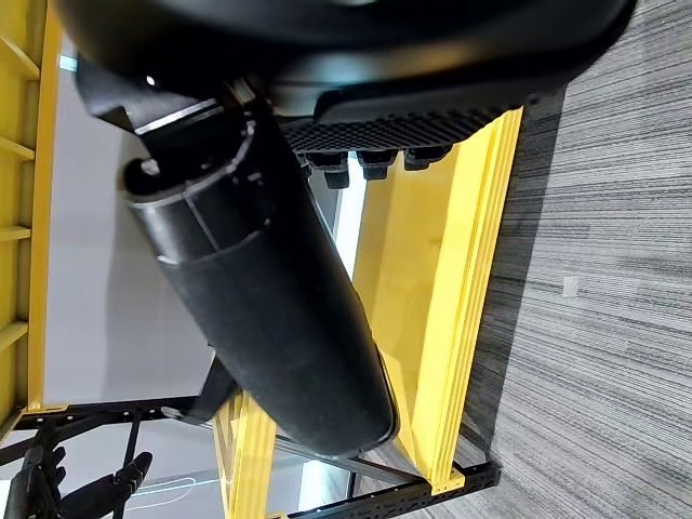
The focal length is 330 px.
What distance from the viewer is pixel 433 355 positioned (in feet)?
2.20

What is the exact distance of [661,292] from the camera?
506 mm

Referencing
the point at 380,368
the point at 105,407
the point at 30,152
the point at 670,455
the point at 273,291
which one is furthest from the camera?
the point at 105,407

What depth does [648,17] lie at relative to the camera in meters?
0.52

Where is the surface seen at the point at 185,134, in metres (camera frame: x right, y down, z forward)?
(-0.026, -0.022, 0.054)

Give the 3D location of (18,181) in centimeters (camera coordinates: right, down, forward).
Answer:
(-63.2, -16.9, 62.9)

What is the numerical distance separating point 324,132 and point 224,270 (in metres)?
0.04

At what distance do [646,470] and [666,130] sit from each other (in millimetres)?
538

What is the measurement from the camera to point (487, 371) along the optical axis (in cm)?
76.9

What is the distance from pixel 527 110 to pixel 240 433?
33.68 inches

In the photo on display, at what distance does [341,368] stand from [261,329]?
0.077 ft

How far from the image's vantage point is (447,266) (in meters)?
0.66

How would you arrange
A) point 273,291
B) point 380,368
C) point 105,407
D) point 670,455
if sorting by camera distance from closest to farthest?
point 273,291 → point 380,368 → point 670,455 → point 105,407

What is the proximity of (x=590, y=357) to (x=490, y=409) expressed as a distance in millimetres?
257

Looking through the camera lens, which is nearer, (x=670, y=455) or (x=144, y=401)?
(x=670, y=455)

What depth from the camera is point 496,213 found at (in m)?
0.61

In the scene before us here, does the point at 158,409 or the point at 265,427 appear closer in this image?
the point at 265,427

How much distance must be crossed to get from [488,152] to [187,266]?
0.64 meters

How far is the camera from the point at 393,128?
7.3cm

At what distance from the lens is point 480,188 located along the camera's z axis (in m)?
0.60

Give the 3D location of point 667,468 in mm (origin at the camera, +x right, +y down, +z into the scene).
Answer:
(489, 304, 476)

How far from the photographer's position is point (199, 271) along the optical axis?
6.1 centimetres

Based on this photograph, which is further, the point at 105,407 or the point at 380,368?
the point at 105,407
